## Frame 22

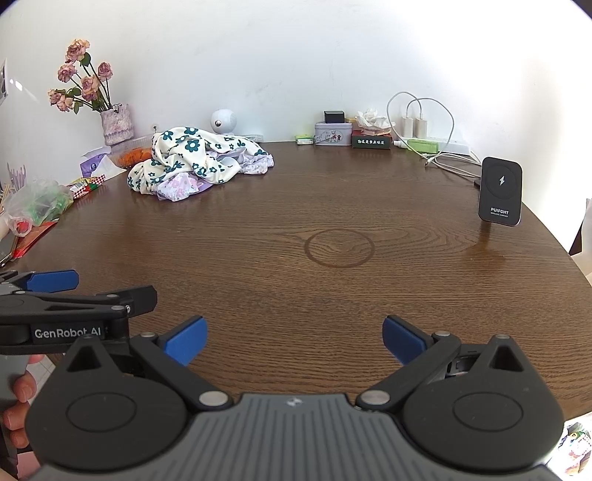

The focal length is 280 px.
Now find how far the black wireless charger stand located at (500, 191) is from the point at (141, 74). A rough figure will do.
1190mm
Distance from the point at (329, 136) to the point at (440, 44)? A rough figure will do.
481mm
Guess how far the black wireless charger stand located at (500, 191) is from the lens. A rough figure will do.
306mm
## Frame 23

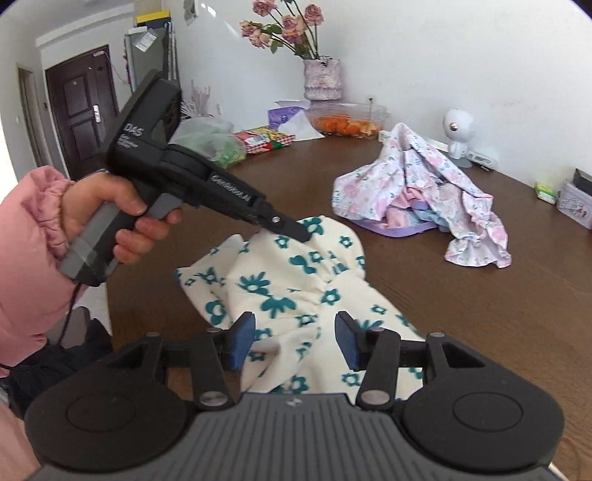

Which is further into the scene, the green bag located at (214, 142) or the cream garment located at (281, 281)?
the green bag
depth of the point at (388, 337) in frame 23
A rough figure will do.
88mm
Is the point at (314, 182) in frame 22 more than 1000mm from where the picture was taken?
no
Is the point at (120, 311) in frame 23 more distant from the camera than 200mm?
yes
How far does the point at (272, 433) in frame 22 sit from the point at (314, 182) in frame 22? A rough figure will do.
510mm
